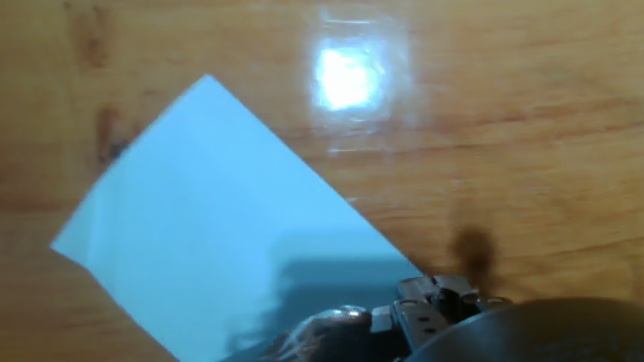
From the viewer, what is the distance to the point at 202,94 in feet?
1.20

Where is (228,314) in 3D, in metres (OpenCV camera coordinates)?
(-0.062, 0.089, 0.365)

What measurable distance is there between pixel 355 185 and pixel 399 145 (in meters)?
0.04

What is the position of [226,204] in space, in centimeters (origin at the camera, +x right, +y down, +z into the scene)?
(-6.4, 1.6, 36.4)

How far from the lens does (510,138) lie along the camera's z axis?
14.37 inches

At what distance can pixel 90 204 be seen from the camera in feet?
1.19

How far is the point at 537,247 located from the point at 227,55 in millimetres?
247

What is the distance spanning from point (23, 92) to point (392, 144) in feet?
0.82

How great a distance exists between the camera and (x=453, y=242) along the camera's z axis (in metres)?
0.37

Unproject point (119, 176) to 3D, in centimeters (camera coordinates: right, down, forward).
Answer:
(-13.4, -0.3, 36.4)

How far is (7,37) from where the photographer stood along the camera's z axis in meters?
0.37

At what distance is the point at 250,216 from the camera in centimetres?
36.4

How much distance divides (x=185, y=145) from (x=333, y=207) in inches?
4.23

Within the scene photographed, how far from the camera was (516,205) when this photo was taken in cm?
36.7

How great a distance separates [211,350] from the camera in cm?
36.6

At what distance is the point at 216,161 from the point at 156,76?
0.07 meters

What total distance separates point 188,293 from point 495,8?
280 mm

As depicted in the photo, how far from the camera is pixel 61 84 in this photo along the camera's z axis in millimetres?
368
